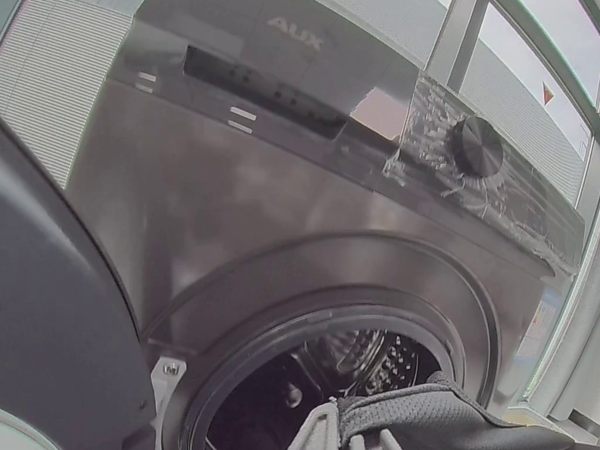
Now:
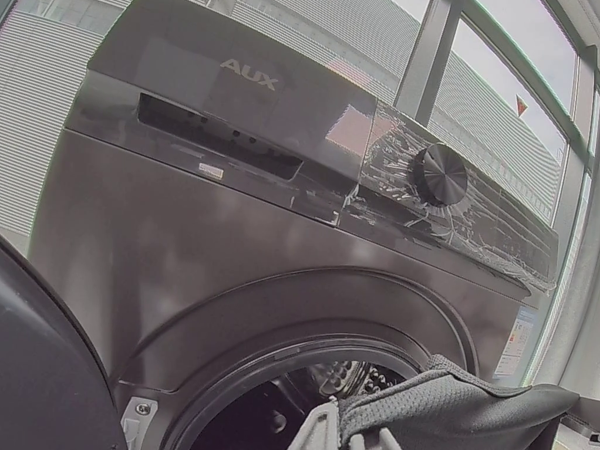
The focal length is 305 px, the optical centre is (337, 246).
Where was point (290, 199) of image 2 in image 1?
[330, 159]
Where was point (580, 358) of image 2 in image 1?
[592, 356]
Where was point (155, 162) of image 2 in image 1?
[198, 116]
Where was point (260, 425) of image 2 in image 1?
[277, 398]
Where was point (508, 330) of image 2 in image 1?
[531, 311]
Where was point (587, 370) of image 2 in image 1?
[599, 370]
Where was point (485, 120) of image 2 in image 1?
[510, 107]
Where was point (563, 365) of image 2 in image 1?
[575, 360]
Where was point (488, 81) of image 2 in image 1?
[514, 68]
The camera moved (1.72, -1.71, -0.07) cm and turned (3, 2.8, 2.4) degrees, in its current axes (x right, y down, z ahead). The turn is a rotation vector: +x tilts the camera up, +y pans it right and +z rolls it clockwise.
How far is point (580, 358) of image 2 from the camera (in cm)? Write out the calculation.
Match in image 1: (592, 356)
Lens distortion: too large to triangulate
Estimated depth ≈ 169.5 cm
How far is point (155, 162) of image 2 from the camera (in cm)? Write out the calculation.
Match in image 1: (198, 116)
Lens distortion: too large to triangulate
Estimated depth ≈ 18.4 cm
